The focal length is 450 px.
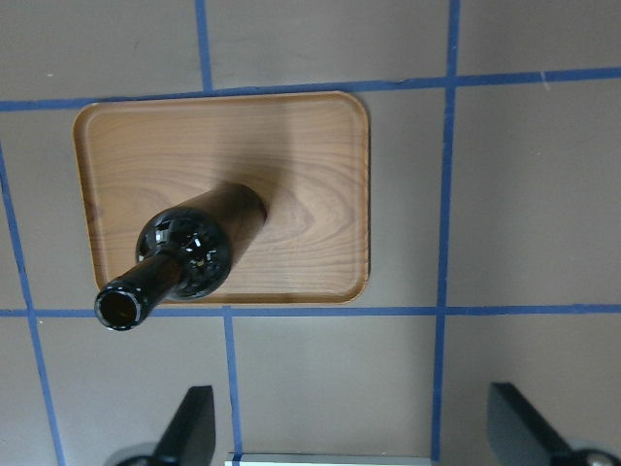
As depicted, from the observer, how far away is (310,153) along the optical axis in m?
0.460

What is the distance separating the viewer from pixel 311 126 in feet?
1.487

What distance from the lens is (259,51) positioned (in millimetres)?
441

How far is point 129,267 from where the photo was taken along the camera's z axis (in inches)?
20.05

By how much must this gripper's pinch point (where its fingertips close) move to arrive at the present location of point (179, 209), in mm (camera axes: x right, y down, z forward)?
(-112, -76, 174)

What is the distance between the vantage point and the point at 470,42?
0.423m

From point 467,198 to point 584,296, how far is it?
167 mm

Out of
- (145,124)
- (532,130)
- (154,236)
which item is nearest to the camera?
(154,236)

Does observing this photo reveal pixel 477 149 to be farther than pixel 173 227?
Yes

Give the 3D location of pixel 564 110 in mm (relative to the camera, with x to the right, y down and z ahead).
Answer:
(240, -117, 431)

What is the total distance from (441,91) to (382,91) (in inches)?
2.25

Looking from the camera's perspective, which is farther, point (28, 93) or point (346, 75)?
point (28, 93)

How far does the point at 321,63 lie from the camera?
1.440 feet

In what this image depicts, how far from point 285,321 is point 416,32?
33.1 centimetres

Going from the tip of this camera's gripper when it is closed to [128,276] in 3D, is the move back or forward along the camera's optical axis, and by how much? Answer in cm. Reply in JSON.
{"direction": "forward", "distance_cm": 9.5}

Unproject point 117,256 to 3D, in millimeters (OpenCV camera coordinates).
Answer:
(-223, 28, 507)

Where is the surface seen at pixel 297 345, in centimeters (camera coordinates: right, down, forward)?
(-2.0, 13.1, 51.9)

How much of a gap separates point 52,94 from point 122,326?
0.336 meters

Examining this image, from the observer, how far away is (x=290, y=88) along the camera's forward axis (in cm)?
44.7

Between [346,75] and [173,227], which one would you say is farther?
[346,75]

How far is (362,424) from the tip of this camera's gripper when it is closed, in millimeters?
418

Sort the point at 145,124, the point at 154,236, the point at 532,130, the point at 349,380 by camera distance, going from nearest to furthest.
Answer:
the point at 154,236 → the point at 532,130 → the point at 145,124 → the point at 349,380

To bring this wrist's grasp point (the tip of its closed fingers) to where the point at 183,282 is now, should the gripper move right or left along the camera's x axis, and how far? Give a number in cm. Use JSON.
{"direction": "left", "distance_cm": 10.0}

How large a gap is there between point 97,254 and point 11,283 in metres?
0.121

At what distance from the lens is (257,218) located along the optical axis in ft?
1.459

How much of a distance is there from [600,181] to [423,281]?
0.200 metres

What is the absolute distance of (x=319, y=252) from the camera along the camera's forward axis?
0.486m
